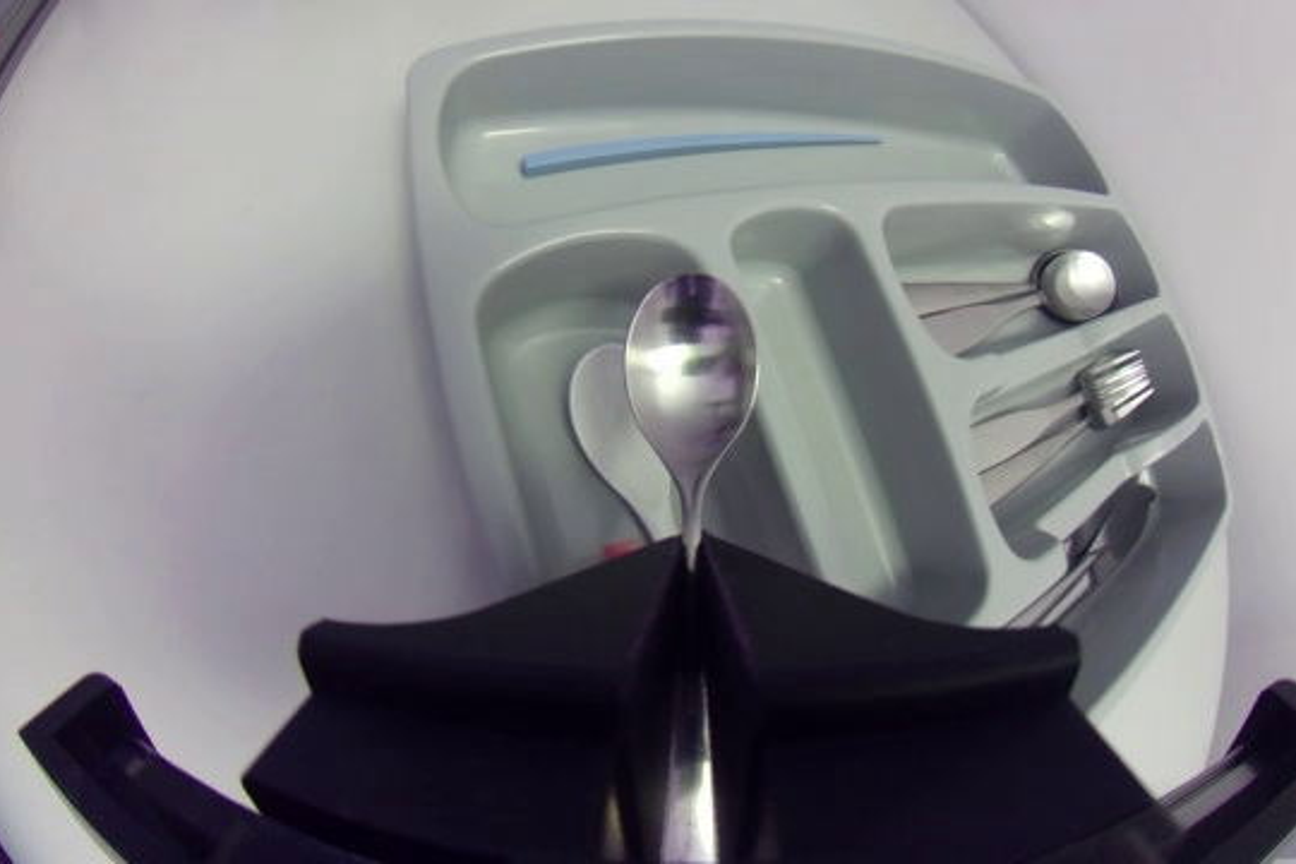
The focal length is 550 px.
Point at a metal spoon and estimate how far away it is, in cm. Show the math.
Location: (690, 351)
Edge pixels: (640, 425), (750, 415)
Size in pixels = sqrt((750 - 640)^2 + (425 - 415)^2) = 110 px
Real size ≈ 2.0 cm
Depth = focal length * real size / size in pixels = 550 * 2.0 / 110 = 10.0 cm
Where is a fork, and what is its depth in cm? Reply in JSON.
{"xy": [1016, 442], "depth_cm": 20.4}
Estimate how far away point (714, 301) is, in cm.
10.3
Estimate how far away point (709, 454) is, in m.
0.10
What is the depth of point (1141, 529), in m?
0.23
